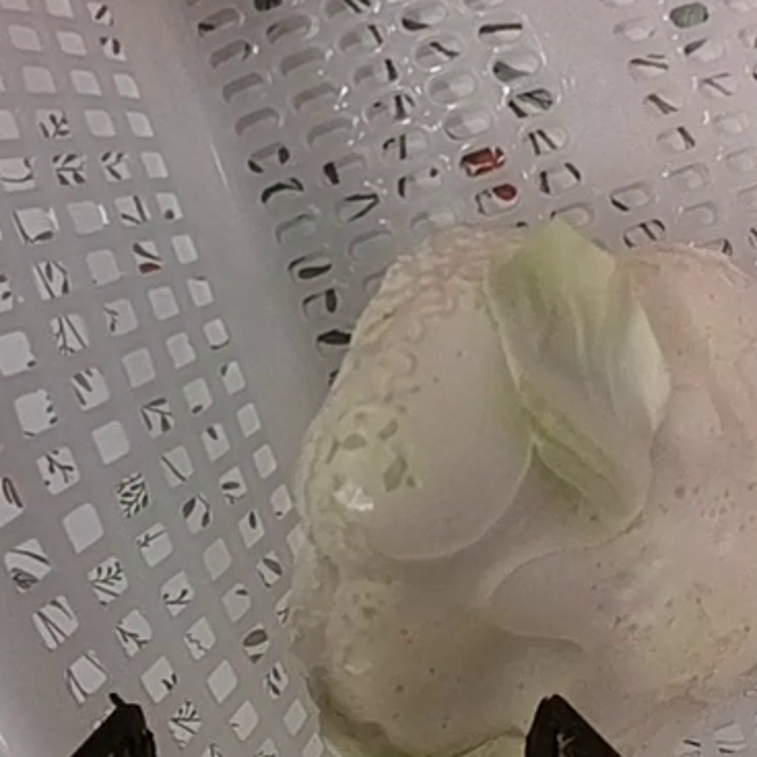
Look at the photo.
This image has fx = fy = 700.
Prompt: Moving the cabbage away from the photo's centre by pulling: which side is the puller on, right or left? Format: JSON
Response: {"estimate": "right"}

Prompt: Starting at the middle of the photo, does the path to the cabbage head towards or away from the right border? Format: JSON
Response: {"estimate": "towards"}

